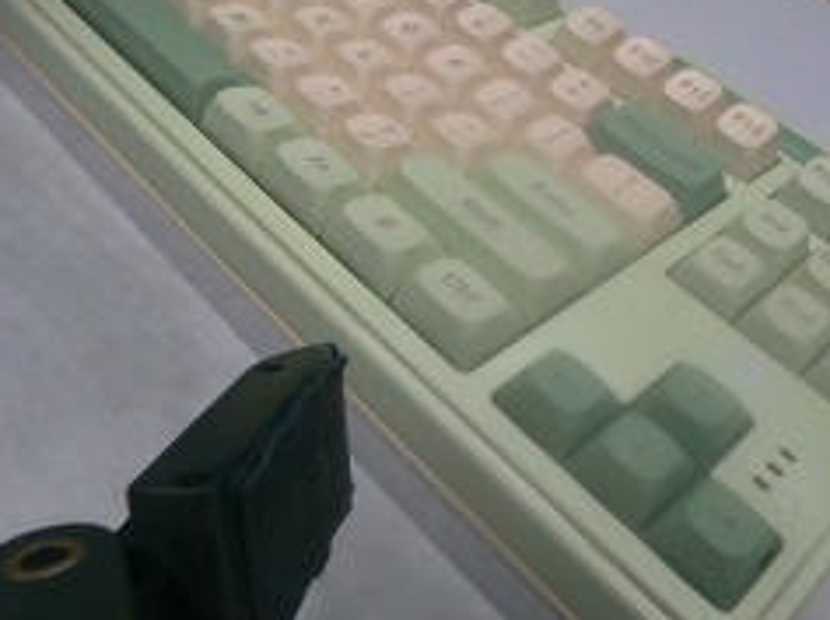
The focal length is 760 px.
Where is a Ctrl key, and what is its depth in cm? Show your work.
Position in the image: (453, 306)
Edges: (417, 272), (496, 351)
Span in the image = sqrt((496 - 417)**2 + (351 - 272)**2) = 112 px
Physical span ~ 2.3 cm
Depth = focal length * physical span / span in the image = 760 * 2.3 / 112 = 15.6 cm
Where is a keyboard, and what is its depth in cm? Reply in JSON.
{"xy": [597, 267], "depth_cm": 16.8}
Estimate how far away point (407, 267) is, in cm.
15.5
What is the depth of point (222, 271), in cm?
17.5
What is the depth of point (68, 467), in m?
0.14
